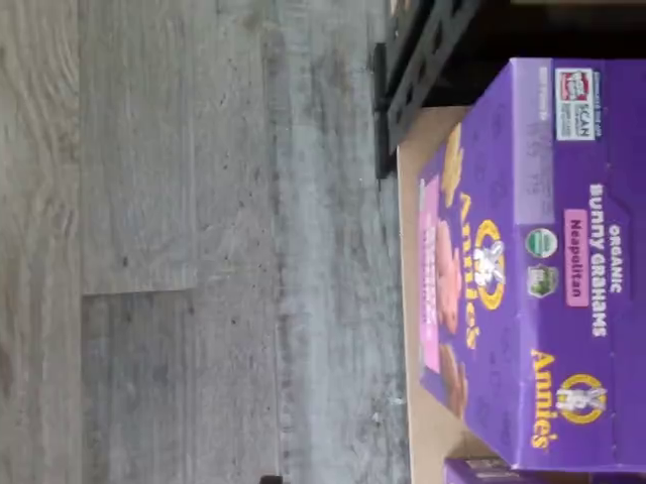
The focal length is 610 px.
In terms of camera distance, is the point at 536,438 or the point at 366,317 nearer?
the point at 536,438

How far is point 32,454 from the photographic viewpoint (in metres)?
0.441

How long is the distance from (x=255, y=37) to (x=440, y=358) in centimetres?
30.7

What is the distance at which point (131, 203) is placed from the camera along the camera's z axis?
465mm

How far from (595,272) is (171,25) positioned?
0.399 meters

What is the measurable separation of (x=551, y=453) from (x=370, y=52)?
0.374 m

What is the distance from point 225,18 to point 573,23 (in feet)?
0.861

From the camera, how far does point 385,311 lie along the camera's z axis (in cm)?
47.0

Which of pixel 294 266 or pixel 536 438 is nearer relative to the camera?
pixel 536 438

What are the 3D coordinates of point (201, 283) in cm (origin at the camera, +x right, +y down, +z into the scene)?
(-9.9, 2.4, 46.2)

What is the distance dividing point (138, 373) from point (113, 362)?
0.020 m

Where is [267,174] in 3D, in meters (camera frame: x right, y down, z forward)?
(-0.050, -0.061, 0.474)

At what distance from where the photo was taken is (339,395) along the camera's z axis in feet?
1.510

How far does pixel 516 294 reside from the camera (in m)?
0.204

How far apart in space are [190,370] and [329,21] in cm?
29.5

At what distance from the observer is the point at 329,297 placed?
46.8 centimetres

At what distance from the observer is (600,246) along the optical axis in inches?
7.87

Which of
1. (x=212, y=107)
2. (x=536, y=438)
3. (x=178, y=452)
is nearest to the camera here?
(x=536, y=438)

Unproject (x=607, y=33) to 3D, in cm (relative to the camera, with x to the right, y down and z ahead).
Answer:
(16.8, -13.3, 37.3)

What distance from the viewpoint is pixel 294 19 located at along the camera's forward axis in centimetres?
48.9

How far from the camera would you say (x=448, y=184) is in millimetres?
296

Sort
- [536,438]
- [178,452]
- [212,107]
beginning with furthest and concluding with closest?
[212,107] > [178,452] > [536,438]
